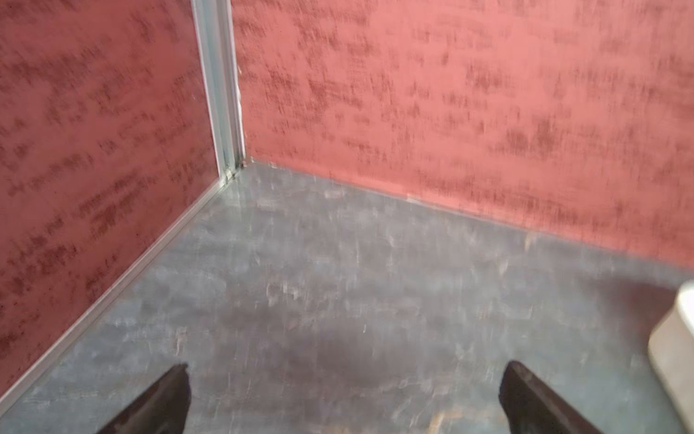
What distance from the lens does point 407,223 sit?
0.43 metres

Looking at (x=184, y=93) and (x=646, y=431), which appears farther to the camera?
(x=184, y=93)

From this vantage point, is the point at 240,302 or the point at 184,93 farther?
the point at 184,93

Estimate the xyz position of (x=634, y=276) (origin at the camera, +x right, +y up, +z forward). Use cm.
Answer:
(36.6, -6.9, 40.5)

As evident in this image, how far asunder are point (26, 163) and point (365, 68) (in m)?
0.35

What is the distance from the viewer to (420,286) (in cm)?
35.7

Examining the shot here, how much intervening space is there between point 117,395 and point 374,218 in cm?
31.1

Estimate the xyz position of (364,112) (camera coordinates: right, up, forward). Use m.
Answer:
(0.024, 0.140, 0.441)

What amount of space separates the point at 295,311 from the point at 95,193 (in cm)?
23.3

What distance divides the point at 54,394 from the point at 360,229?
0.32m

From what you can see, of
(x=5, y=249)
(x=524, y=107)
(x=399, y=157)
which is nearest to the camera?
(x=5, y=249)

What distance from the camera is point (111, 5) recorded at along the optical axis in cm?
28.3

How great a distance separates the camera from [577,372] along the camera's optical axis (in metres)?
0.30

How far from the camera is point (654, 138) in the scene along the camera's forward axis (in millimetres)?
369

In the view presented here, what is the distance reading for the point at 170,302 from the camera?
1.016ft

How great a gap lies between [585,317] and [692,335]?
87 mm

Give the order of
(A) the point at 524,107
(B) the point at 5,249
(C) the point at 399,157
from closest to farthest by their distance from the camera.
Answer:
(B) the point at 5,249 < (A) the point at 524,107 < (C) the point at 399,157

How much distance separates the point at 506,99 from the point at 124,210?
1.544 feet

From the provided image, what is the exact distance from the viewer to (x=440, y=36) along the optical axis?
362mm

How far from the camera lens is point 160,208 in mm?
418

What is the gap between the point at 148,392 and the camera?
0.08m

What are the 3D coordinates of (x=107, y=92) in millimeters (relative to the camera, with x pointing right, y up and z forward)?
(-235, 115, 303)
